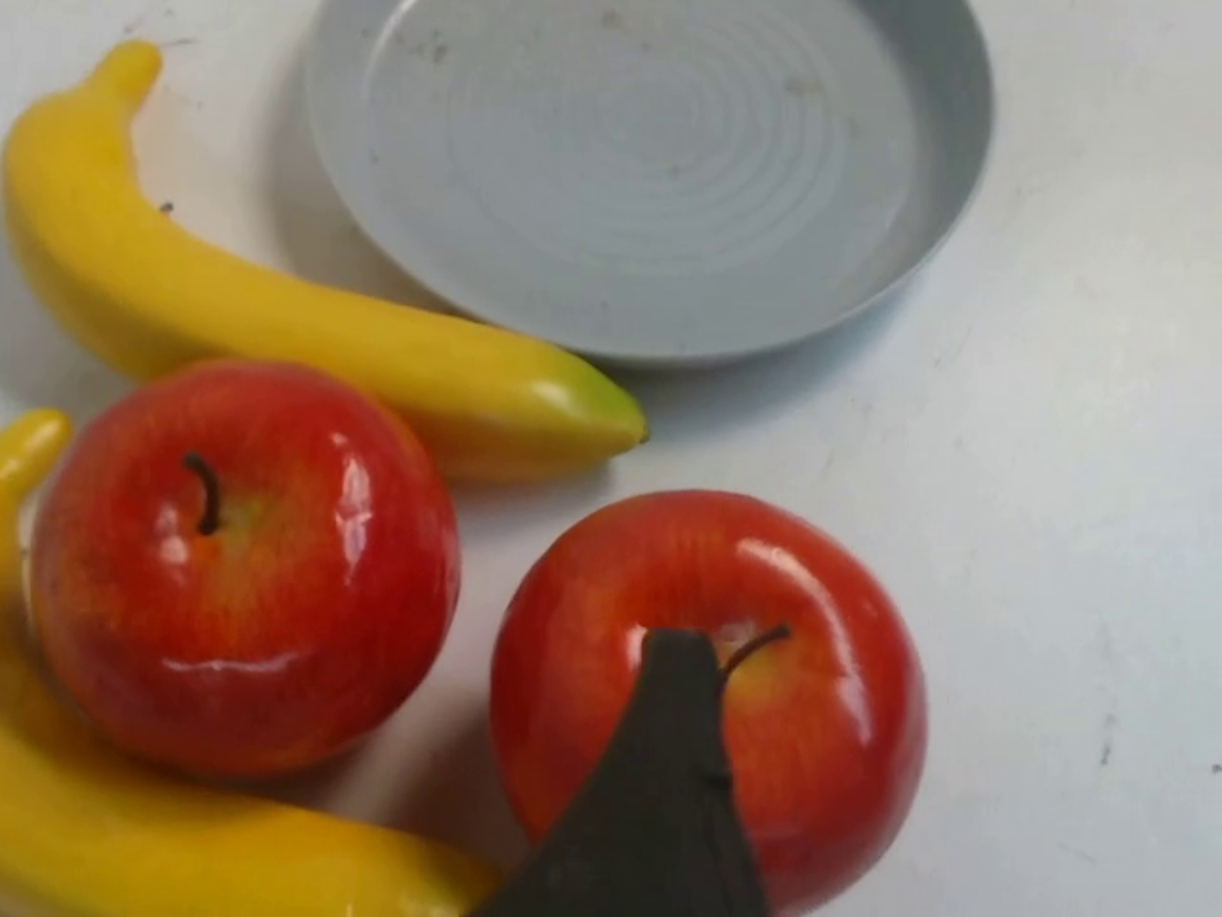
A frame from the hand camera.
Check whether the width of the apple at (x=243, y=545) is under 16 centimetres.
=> Yes.
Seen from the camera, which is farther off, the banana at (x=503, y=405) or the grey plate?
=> The grey plate.
